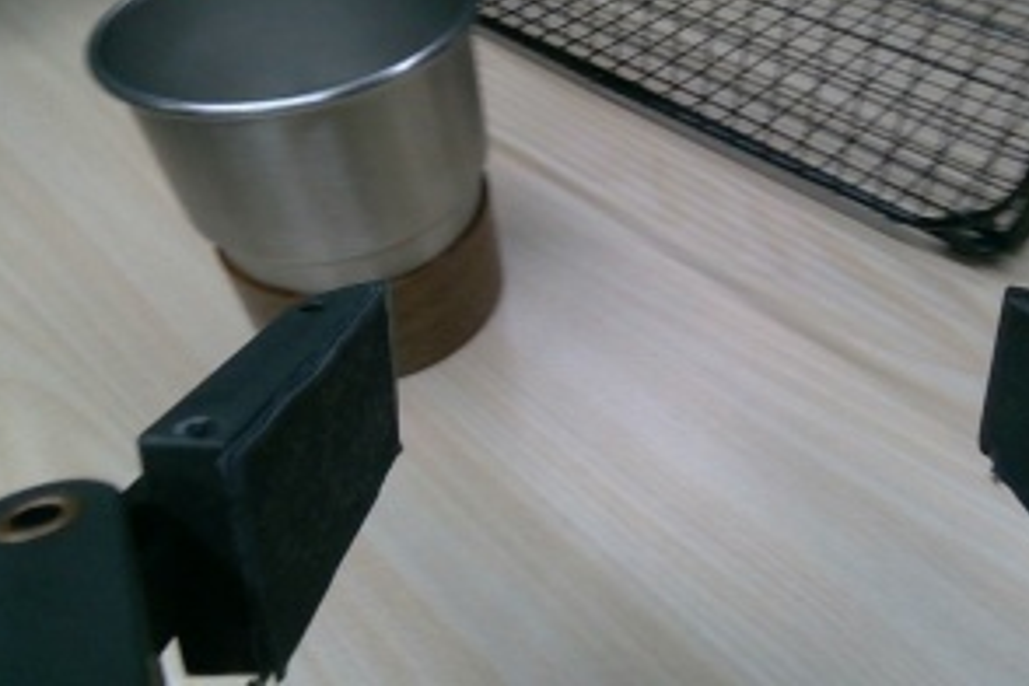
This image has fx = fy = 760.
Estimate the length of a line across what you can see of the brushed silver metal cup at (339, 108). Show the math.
True size ≈ 6.2 cm
Endpoints: (152, 146), (475, 81)
Apparent size = √((475 − 152)² + (146 − 81)²) = 329 px
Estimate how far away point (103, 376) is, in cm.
19.6
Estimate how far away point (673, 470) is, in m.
0.173
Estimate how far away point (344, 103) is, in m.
0.136
